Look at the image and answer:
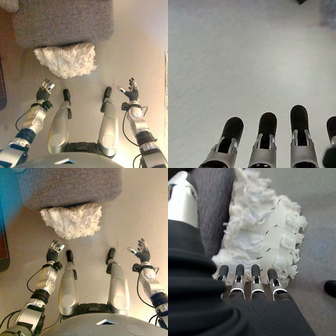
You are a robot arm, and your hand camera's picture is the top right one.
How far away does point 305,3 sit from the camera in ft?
2.030

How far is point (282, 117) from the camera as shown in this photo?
0.674m

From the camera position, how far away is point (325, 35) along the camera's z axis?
68.7 cm

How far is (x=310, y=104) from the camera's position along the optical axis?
72.1 cm
